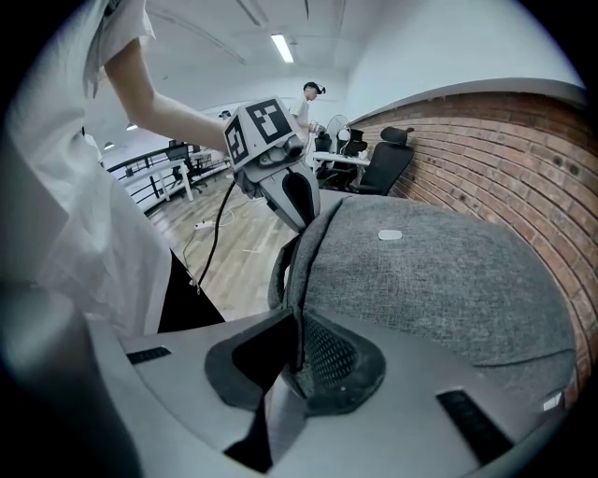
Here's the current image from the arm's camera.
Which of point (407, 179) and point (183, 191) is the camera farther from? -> point (183, 191)
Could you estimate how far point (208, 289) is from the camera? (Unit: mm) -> 952 mm
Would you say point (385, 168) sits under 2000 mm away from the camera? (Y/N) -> Y
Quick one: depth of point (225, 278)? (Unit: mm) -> 1042 mm
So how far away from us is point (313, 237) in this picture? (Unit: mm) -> 156 mm
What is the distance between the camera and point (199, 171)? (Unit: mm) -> 2505 mm
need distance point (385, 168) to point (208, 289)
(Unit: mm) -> 1740 mm
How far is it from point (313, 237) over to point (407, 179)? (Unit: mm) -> 1307 mm
